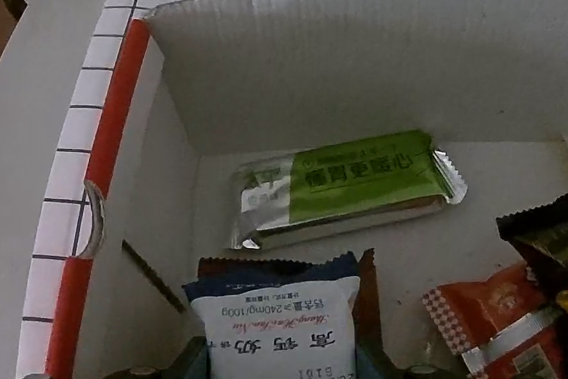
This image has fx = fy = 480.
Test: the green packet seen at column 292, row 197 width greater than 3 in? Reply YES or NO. NO
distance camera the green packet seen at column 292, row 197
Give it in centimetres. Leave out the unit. 23.9
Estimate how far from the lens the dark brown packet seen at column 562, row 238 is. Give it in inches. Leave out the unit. 6.7
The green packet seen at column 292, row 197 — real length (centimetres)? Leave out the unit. 11.6
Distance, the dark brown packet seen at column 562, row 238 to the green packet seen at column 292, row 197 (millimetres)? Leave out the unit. 130
